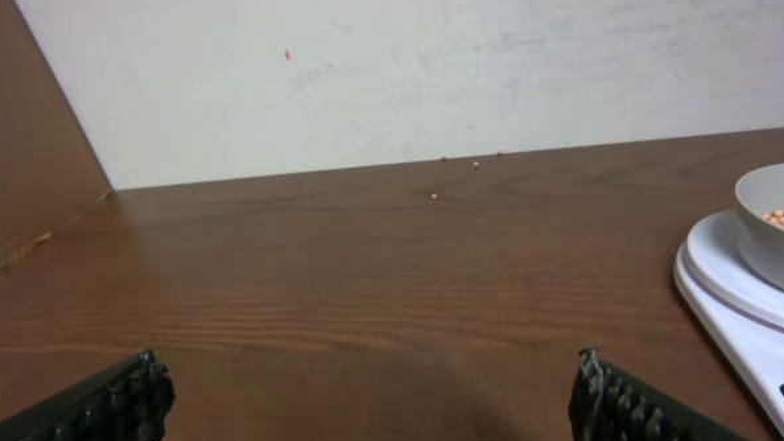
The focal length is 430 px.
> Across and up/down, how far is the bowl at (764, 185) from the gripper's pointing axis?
10.8 inches to the right, 1.2 inches down
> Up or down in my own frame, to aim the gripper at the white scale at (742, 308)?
down
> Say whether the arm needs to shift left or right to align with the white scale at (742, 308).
right
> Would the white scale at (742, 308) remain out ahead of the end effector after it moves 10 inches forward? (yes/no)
no
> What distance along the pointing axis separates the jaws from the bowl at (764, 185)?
8.4 inches
